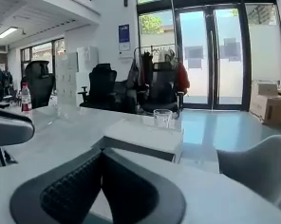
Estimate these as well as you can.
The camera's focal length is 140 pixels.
d_depth(pixel x=100, y=124, the box at x=146, y=141)	0.32 m
pixel x=78, y=133 z-depth	0.64 m
distance the box at x=146, y=141 to pixel x=220, y=46	3.46 m
